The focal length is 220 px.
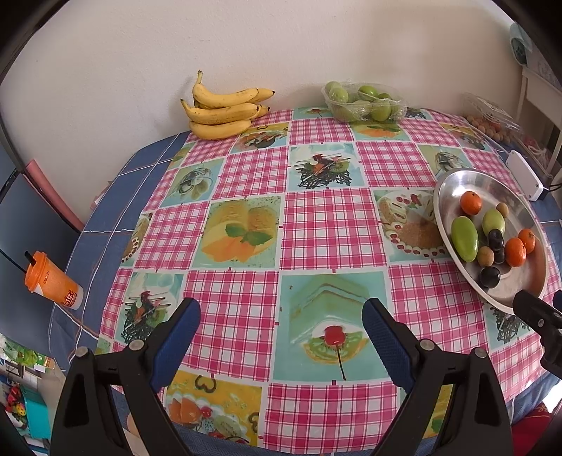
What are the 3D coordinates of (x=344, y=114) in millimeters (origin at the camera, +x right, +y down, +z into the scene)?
(133, -263, 375)

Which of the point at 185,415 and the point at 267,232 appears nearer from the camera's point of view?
the point at 185,415

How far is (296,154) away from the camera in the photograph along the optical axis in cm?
36.0

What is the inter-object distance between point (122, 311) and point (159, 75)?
606 mm

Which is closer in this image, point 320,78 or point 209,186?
point 209,186

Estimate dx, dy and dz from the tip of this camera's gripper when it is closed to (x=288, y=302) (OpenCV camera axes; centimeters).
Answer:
(0.9, 3.0, 9.2)

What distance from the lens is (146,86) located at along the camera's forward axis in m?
0.423

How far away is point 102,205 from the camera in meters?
0.456

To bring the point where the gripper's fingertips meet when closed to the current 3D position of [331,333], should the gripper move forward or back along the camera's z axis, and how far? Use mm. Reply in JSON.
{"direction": "forward", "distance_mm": 64}

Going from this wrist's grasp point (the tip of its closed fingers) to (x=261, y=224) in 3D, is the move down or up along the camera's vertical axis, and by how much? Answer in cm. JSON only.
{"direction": "up", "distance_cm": 5.7}

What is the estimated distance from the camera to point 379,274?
218mm

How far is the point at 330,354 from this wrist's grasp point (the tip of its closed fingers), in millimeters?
102

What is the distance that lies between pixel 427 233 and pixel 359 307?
13.5 cm

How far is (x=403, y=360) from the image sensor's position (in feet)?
0.205

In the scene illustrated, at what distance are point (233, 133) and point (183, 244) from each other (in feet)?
0.969

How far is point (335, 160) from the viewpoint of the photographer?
1.099 feet

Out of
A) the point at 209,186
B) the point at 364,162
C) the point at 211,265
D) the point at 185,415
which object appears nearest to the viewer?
the point at 185,415

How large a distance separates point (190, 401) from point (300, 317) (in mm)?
158

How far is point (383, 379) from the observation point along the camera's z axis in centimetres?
15.5

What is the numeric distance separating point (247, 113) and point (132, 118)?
447mm

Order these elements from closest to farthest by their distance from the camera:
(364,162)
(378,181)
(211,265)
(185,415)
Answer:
(185,415), (211,265), (378,181), (364,162)

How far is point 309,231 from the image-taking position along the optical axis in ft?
0.878

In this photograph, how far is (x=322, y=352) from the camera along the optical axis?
0.607 feet

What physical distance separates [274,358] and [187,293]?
137 millimetres

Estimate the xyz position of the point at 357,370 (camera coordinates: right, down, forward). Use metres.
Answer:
(0.073, 0.121, 0.167)

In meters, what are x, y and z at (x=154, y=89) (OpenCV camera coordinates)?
(-0.369, -0.446, 0.437)
